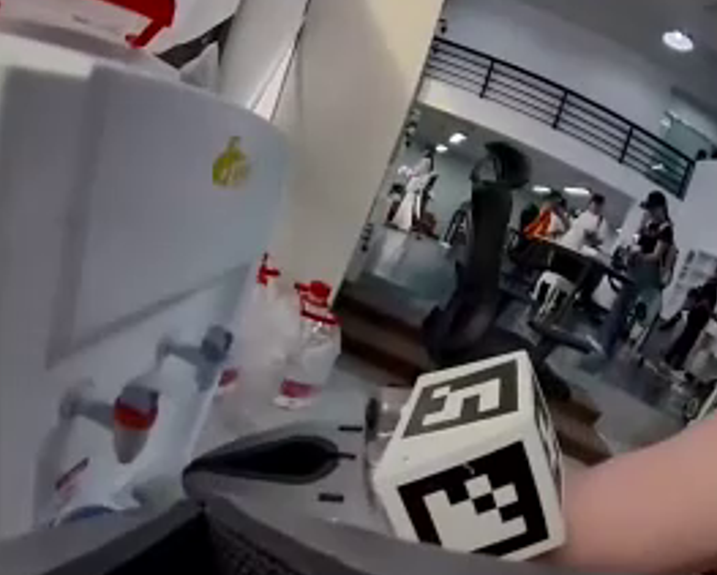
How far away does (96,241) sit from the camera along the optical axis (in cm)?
12.9

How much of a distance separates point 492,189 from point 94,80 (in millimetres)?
1562

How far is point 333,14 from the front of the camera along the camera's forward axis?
1.24m

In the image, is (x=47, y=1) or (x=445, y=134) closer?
(x=47, y=1)

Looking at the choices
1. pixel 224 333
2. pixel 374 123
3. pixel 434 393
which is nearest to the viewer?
pixel 434 393

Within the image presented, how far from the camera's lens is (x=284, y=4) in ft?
4.03

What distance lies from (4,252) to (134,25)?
155mm

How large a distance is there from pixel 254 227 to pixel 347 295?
213.6 centimetres

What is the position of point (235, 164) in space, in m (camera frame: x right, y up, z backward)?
(-0.067, 0.072, -0.225)

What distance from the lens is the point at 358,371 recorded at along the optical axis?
6.582 ft

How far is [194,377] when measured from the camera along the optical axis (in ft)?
1.07

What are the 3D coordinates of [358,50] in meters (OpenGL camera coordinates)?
(0.037, 0.758, -1.268)

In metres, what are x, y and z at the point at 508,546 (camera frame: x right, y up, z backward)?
(0.068, -0.103, -0.159)

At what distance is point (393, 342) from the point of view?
2.25 metres

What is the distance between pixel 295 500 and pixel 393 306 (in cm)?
231.8

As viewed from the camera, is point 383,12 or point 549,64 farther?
point 549,64

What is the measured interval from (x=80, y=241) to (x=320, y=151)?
4.249 feet

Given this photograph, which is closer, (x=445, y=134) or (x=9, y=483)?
(x=9, y=483)

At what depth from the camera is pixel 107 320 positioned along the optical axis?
0.524ft

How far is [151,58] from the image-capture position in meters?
0.20

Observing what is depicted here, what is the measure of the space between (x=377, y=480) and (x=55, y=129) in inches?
6.58

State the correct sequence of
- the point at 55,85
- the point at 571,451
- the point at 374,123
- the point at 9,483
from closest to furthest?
the point at 55,85 < the point at 9,483 < the point at 374,123 < the point at 571,451

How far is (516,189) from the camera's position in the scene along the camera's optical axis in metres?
1.49
